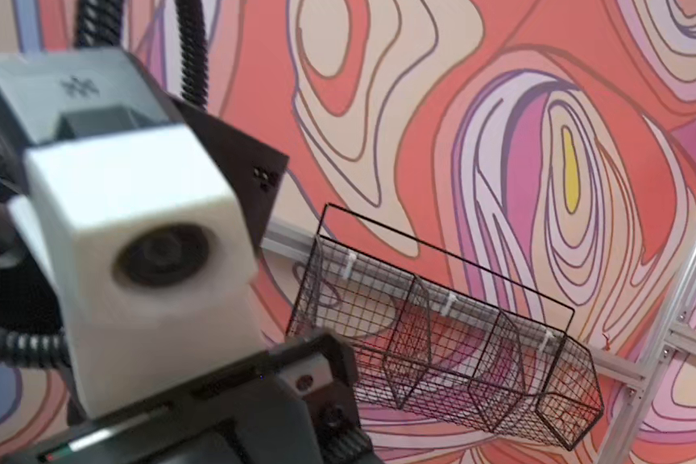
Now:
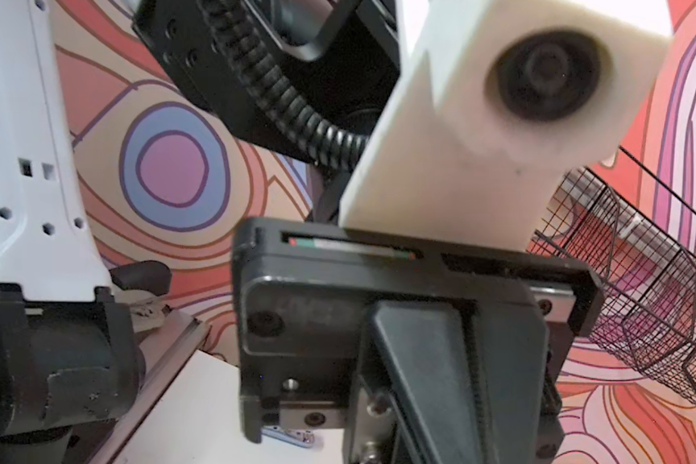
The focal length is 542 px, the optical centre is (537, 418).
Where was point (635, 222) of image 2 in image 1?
[451, 300]
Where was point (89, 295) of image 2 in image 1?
out of view
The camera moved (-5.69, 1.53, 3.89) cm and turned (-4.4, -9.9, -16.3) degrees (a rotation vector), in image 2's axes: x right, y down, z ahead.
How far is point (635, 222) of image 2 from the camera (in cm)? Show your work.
Match in image 1: (451, 300)
Lens distortion: small, but non-square pixels can throw off triangulation
Depth by eye ≈ 64.4 cm
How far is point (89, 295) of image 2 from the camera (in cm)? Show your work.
Match in image 1: out of view, so can't triangulate
Depth by eye ≈ 32.3 cm
